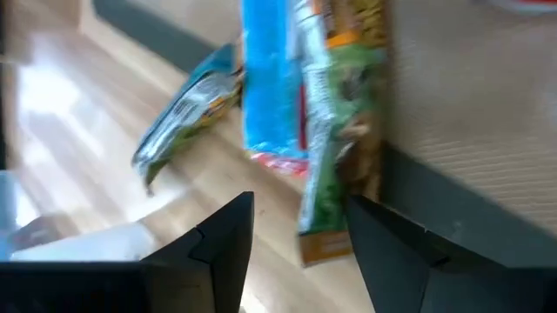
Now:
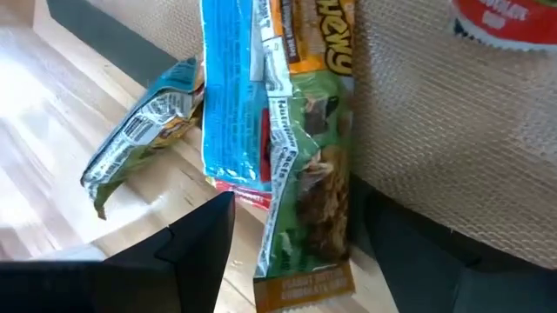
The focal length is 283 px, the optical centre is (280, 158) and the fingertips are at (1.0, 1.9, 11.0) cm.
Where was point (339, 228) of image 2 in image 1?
[372, 186]
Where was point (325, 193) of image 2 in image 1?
[360, 153]
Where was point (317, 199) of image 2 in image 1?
[352, 160]
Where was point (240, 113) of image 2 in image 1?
[280, 87]
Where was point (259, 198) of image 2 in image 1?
[298, 165]
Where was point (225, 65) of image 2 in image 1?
[265, 45]
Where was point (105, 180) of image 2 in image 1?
[155, 158]
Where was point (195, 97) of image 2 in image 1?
[237, 78]
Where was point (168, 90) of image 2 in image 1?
[212, 73]
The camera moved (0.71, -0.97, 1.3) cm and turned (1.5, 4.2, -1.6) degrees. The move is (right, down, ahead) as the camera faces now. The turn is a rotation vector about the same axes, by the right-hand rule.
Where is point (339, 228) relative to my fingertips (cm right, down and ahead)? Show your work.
Match in image 1: (372, 186)
Lens distortion: small
Without the rotation = (372, 186) rotated by (-1.5, -4.2, 1.6) degrees = (349, 195)
Shift in y = 195 - 228 = -33 px
Pixels from centre = 195 - 158 = 37 px
Depth = (focal length * move down - pixels from centre * move ahead) / shift = (283 * (-0.97) - 37 * 1.3) / (-33) = (-274.51 - 48.1) / (-33) = -322.61 / (-33) = 9.8 cm
Right of the camera = (x - centre x) * depth / focal length = (339 - 280) * 9.8 / 283 = 2.0 cm
Down from the camera = (y - centre y) * depth / focal length = (228 - 158) * 9.8 / 283 = 2.4 cm
Offset = (right, down, depth) - fingertips = (2.0, 2.4, 9.8) - (1.0, 1.9, 11.0) = (1.0, 0.5, -1.2) cm
Between the fingers? yes
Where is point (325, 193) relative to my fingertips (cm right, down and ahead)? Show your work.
Match in image 1: (360, 153)
Lens distortion: small
Without the rotation = (360, 153) rotated by (-1.5, -4.2, 1.6) degrees = (338, 162)
Shift in y = 162 - 193 = -31 px
Pixels from centre = 162 - 158 = 4 px
Depth = (focal length * move down - pixels from centre * move ahead) / shift = (283 * (-0.97) - 4 * 1.3) / (-31) = (-274.51 - 5.2) / (-31) = -279.71 / (-31) = 9.0 cm
Right of the camera = (x - centre x) * depth / focal length = (325 - 280) * 9.0 / 283 = 1.4 cm
Down from the camera = (y - centre y) * depth / focal length = (193 - 158) * 9.0 / 283 = 1.1 cm
Offset = (right, down, depth) - fingertips = (1.4, 1.1, 9.0) - (1.0, 1.9, 11.0) = (0.4, -0.8, -2.0) cm
Between the fingers? maybe
